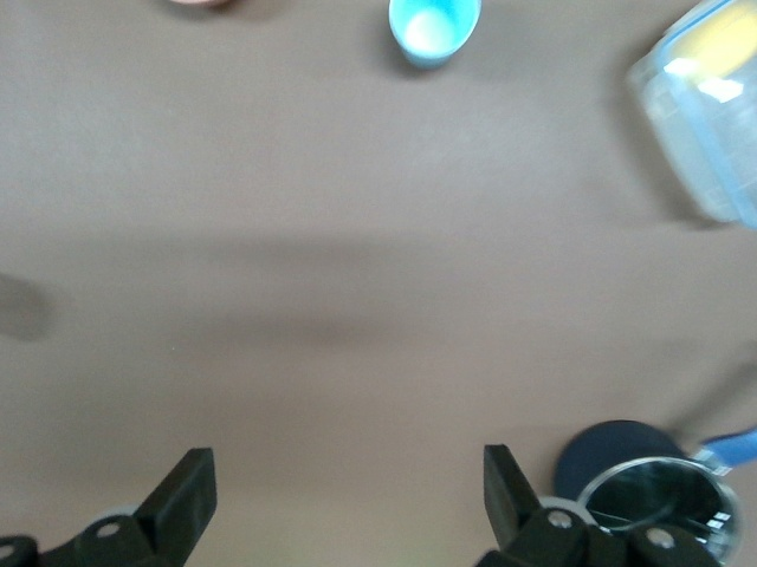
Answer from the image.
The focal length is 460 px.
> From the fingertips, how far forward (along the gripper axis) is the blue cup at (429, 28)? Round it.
33 cm ahead.
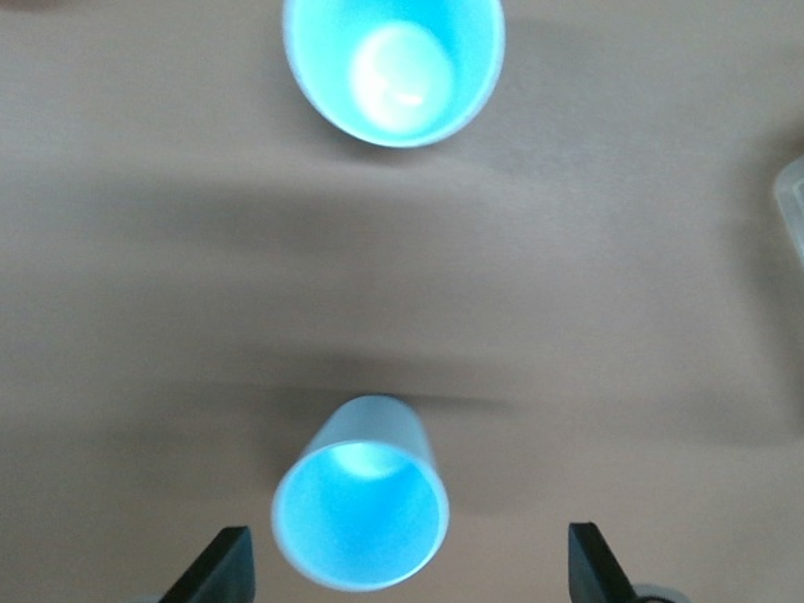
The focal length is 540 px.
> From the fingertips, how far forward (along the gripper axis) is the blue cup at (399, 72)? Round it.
12 cm ahead.
